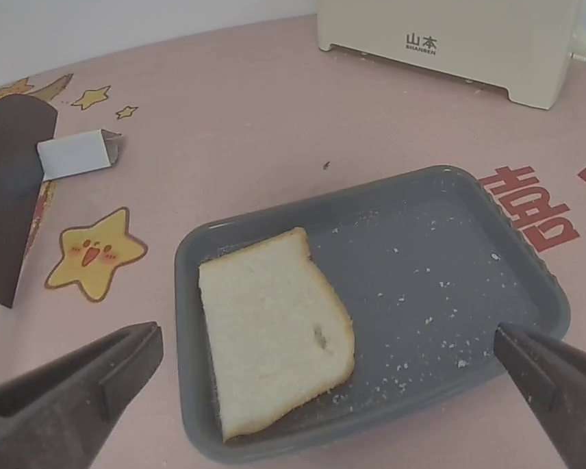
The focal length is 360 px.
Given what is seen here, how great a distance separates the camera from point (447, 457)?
0.597 feet

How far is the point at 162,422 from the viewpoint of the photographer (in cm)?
22.0

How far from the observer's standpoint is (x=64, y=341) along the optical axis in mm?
251

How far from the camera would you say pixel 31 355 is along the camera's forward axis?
0.25 metres

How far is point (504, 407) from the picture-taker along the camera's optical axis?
0.20 metres

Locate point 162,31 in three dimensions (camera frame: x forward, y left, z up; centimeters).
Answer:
(53.1, 23.3, 33.6)

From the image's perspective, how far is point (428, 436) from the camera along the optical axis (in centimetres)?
19.4

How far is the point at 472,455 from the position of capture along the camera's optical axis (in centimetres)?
17.9

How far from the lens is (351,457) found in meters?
0.19

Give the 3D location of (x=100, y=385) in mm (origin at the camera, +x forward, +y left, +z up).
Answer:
(81, 47, -38)

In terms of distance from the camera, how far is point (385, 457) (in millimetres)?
190
